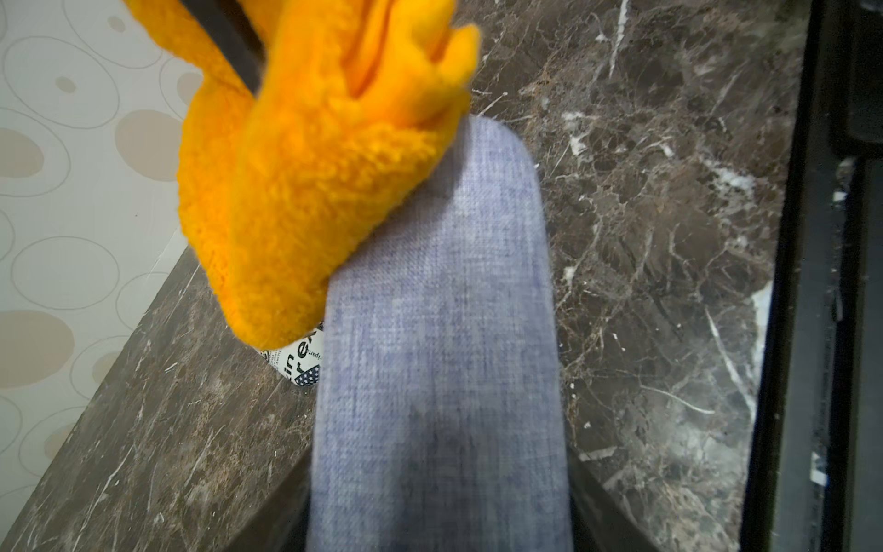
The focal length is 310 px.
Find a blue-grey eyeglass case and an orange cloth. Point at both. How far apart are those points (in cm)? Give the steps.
Blue-grey eyeglass case: at (440, 335), depth ≈ 7.2 cm
Orange cloth: at (311, 192), depth ≈ 6.2 cm
Difference in the image plane ≈ 3.9 cm
Depth difference = 7.2 − 6.2 = 1.0 cm
Straight-line distance = √(difference in the image plane² + depth difference²) = √(3.9² + 1.0²) = 4.0 cm
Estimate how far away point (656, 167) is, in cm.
19.0
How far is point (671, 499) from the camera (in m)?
0.130
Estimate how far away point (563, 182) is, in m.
0.217
